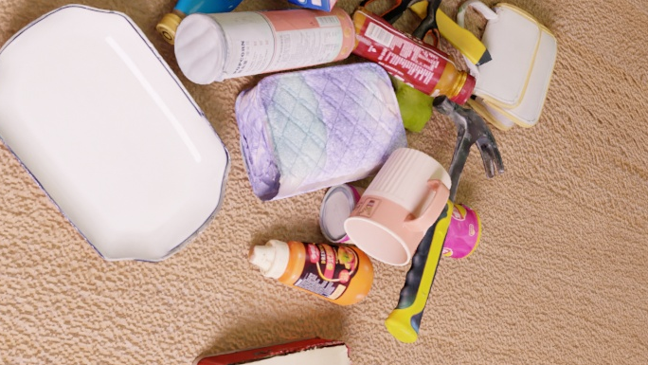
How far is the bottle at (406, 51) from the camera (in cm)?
106.7
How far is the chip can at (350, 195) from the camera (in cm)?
107.3
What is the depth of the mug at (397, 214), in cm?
95.9
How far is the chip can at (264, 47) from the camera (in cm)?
94.5
